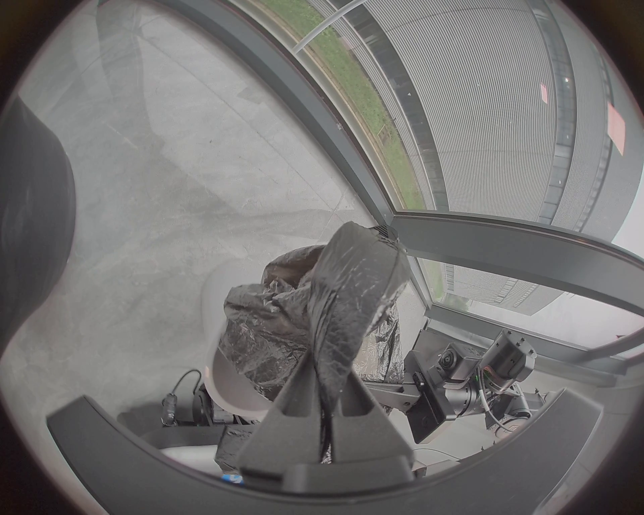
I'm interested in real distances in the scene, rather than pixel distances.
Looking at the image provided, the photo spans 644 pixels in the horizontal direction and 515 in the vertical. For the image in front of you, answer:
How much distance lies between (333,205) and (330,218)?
0.04 m

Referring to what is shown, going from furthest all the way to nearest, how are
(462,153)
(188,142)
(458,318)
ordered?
(458,318), (462,153), (188,142)

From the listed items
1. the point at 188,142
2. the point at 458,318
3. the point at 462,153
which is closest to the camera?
the point at 188,142

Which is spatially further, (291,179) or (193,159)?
(291,179)

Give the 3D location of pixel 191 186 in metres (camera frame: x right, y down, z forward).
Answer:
(-0.254, -0.140, 0.276)

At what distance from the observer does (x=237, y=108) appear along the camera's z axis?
0.28 m

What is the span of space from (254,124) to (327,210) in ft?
0.98

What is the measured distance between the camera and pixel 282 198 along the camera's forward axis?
41.0 cm

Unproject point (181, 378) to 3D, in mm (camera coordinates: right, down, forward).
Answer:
(-349, 299, 307)

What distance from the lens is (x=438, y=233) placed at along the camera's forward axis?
1.705 feet

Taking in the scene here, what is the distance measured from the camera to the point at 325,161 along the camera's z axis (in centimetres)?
46.3

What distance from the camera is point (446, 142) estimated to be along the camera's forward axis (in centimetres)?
35.8

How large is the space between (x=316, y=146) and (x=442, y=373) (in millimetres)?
539

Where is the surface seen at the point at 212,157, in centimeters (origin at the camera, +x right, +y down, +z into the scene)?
(-22.1, -20.5, 28.6)

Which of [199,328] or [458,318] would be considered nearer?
[199,328]

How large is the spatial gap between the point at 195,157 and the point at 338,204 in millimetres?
398

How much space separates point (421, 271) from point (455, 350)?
40.82 inches

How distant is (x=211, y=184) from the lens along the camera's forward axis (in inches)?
11.80

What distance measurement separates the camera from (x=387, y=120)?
394mm

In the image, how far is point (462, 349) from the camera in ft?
0.43

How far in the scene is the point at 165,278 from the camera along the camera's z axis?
10.85 inches

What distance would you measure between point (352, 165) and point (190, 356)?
0.67 metres

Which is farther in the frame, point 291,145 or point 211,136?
point 291,145
